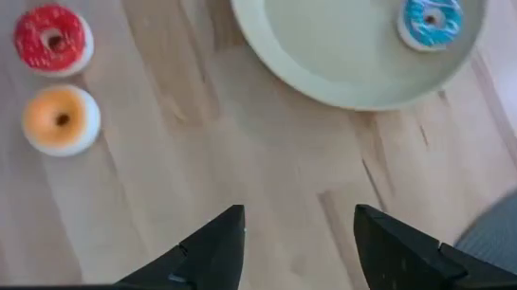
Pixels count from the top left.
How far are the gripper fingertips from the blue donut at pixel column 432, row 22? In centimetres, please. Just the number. 21.8
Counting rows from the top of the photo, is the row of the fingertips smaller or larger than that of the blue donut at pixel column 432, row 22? larger
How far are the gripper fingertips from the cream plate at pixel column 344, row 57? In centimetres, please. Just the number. 17.8
